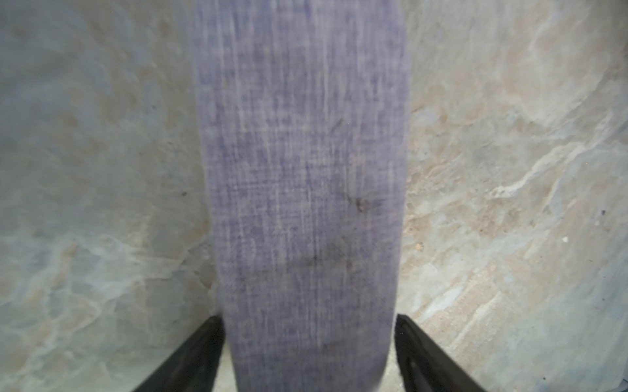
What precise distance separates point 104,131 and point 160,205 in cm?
2.6

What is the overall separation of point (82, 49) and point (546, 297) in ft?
1.058

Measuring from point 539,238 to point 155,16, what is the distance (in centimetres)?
25.0

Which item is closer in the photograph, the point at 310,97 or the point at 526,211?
the point at 310,97

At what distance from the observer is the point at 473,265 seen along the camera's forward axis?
0.144 meters

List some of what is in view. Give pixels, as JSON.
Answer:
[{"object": "lavender fabric eyeglass case", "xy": [302, 170]}]

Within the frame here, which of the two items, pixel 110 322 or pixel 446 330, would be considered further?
pixel 446 330

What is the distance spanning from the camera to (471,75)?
0.107 metres

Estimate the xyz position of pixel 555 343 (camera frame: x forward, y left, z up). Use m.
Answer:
(0.222, -0.249, -0.137)

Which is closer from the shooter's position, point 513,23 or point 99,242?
point 99,242

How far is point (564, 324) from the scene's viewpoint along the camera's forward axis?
21.7 cm

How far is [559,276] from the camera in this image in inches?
7.45

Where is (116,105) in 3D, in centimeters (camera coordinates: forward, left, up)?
(6.7, 5.9, 2.7)

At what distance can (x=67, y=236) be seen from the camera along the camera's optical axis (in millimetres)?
71

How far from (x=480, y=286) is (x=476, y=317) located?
0.082ft

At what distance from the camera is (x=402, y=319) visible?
8.6 centimetres

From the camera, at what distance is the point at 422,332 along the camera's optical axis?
0.079 metres

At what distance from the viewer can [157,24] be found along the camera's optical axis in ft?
0.215
